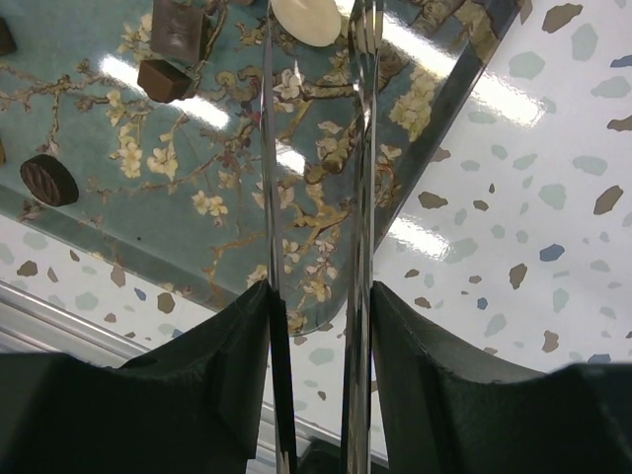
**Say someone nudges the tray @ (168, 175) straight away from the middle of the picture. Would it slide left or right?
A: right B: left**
B: left

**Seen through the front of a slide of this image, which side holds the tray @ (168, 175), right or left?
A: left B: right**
A: left

